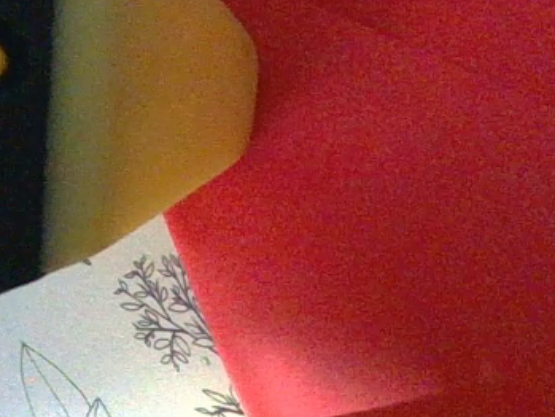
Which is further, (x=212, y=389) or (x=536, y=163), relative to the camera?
(x=212, y=389)

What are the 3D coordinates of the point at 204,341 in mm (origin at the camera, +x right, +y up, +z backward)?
(-11, -21, -96)

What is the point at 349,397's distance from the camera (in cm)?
8.6

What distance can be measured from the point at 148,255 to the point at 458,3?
57 mm

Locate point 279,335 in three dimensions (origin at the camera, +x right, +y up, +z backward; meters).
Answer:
(0.000, -0.018, -0.089)

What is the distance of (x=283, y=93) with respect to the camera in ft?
0.275

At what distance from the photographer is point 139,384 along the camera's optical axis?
0.333 feet

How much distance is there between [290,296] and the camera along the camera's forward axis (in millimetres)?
88

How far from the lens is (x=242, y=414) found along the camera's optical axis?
9.5cm

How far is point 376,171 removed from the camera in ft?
0.266

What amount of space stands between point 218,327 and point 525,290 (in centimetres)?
4.3

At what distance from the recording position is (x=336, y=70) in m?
0.081

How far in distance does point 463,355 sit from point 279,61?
1.79 inches

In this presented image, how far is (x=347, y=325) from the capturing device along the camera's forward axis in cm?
8.5

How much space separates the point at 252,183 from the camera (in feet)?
0.285

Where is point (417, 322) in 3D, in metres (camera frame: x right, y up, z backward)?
(0.018, -0.015, -0.082)

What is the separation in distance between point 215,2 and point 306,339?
0.047m
